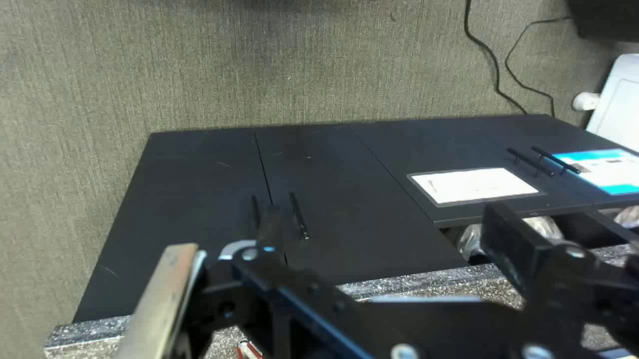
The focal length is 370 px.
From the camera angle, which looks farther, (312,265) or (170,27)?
(170,27)

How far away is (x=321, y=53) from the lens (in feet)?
3.888

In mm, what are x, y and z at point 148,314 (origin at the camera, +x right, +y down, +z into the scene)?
(-41, 32, 88)

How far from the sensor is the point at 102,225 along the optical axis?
4.211 ft

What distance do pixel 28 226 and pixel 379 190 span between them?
46.43 inches

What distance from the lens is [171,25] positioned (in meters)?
1.048

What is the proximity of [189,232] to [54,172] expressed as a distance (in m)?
0.772

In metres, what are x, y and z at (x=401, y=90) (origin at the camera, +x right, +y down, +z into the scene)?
(0.295, -0.323, 1.314)

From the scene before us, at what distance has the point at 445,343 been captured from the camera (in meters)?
0.082

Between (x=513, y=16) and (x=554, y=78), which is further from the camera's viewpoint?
(x=554, y=78)

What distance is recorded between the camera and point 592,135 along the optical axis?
4.136 ft

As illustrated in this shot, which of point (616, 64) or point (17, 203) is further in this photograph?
point (616, 64)

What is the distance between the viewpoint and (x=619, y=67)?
1.432 m

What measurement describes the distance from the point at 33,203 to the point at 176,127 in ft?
1.746

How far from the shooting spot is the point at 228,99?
118.5 cm

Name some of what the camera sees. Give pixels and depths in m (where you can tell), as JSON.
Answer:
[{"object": "door handles", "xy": [298, 215], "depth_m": 0.729}, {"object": "blue-banded notice", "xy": [606, 172], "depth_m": 0.997}, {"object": "red staple remover", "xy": [248, 349]}]

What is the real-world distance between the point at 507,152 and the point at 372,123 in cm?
44.1

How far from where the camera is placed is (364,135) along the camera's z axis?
118.2 cm
